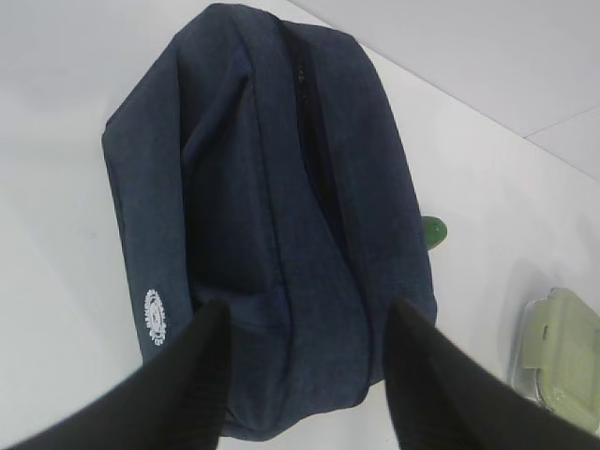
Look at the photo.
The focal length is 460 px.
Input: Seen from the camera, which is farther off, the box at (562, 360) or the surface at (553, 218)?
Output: the surface at (553, 218)
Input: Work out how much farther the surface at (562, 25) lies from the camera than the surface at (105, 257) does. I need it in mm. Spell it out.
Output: one hundred twenty-six millimetres
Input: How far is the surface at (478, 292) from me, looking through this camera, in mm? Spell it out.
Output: four hundred sixty millimetres
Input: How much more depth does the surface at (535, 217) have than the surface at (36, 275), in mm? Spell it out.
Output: two hundred eighty-three millimetres
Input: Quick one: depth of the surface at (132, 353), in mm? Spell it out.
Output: two hundred eighty millimetres
